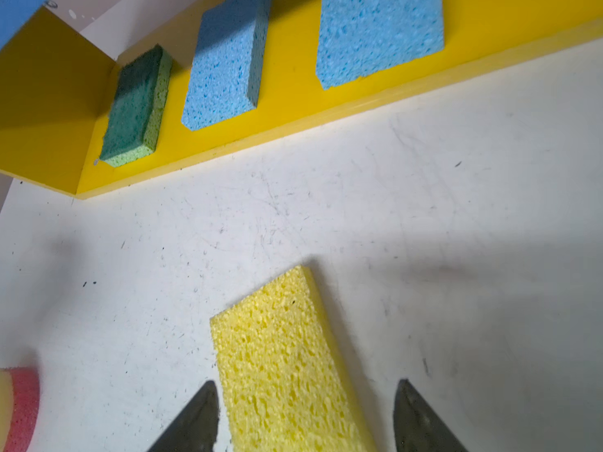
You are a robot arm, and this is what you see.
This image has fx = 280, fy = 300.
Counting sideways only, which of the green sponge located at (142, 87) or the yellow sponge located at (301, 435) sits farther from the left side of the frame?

the yellow sponge

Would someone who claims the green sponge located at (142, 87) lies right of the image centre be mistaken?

yes

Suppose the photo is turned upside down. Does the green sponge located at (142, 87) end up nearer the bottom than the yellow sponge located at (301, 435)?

yes

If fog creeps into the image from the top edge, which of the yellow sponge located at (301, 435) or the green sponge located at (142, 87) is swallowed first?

the green sponge

